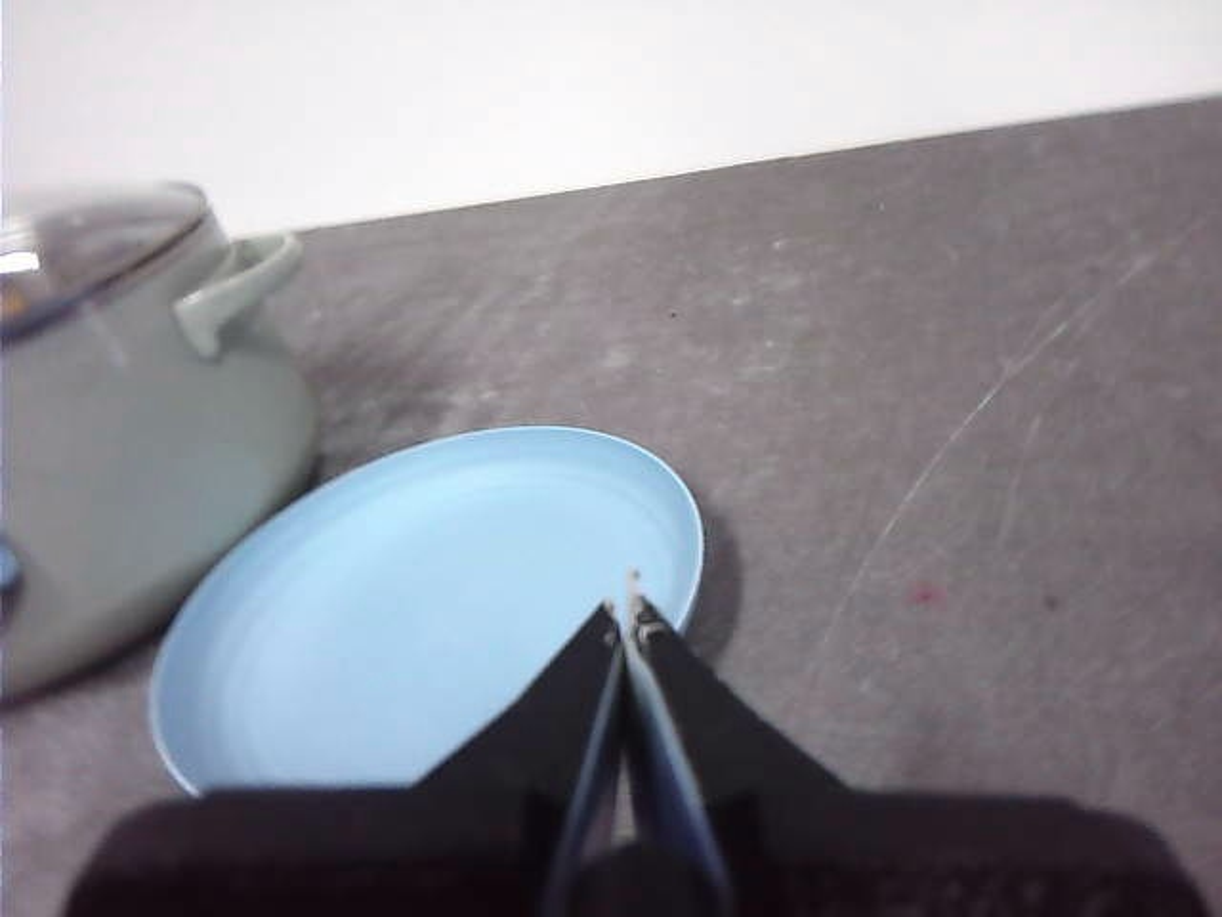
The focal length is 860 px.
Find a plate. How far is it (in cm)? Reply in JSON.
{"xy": [384, 616], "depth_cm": 33.1}
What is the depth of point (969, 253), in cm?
50.0
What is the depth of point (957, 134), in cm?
68.3
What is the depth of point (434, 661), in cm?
30.4
